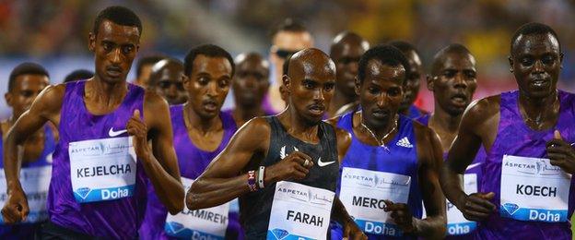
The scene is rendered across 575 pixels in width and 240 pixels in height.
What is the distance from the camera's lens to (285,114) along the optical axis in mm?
11805

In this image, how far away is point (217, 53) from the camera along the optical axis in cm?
1520

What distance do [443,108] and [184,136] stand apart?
1978 mm

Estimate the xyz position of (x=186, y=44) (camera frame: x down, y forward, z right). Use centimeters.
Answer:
(-119, 3400, -160)

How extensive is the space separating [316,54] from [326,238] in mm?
1021

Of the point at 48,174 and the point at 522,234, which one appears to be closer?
the point at 522,234

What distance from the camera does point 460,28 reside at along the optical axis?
117ft

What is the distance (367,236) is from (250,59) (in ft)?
25.2

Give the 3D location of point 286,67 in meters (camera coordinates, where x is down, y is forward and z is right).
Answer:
(-0.31, 12.80, -0.01)

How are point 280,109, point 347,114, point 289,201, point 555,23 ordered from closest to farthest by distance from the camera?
point 289,201
point 347,114
point 280,109
point 555,23

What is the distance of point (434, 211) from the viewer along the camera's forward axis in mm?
13312

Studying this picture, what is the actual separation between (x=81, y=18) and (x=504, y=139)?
22013 millimetres

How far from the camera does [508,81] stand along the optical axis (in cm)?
3422

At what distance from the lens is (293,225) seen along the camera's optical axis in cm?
1153

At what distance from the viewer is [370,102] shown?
13086 millimetres

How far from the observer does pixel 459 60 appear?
16.0m

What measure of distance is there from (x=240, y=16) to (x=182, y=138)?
2145 centimetres

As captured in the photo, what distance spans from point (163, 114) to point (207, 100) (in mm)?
1689

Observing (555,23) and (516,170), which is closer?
(516,170)

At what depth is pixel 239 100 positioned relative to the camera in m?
20.2

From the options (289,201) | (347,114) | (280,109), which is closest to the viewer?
(289,201)

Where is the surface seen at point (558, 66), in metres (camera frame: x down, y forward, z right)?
(-0.31, 12.30, 1.56)
